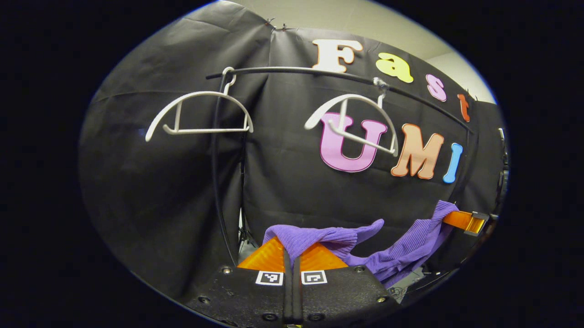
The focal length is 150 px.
Now find how far the spot at 359,137 is from the spot at 296,112. [centimetres]
Answer:
31.1 cm.
What is the distance between the camera and the spot at 202,181 in centimetres?
Answer:
45.2 cm.
Quick one: depth of the spot at 359,137 in centimetres?
Answer:
59.4 cm.
What's the range from the camera to the spot at 318,92 in centimetres?
Answer:
58.0 cm.
Let me know the depth of the spot at 243,240. [centimetres]
Answer:
82.5 cm.
From where the camera sits, does the spot at 244,168 lie nearer than the spot at 220,74? (Y/N)
Answer:
N.
Measure how far the spot at 243,240 and the spot at 318,92 are from each other. [centimetres]
Answer:
108.0 cm.
Quick one: depth of the spot at 296,112 in centimetres?
Answer:
61.2 cm.
